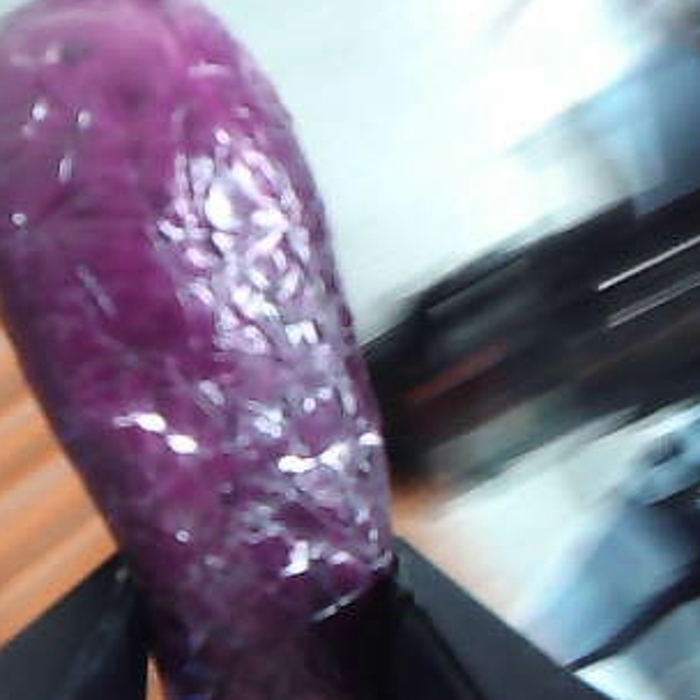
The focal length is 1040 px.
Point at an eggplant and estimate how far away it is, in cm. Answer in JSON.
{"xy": [178, 429], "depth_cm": 10.1}
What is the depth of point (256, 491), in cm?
10.5
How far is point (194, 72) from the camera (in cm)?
9.3
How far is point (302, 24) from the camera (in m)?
0.699
